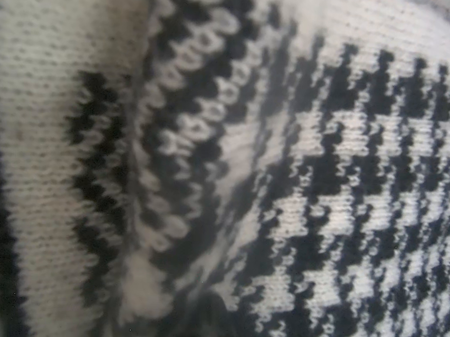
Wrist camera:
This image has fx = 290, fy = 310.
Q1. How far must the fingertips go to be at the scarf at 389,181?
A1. Approximately 84 millimetres.

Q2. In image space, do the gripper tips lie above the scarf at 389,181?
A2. No.

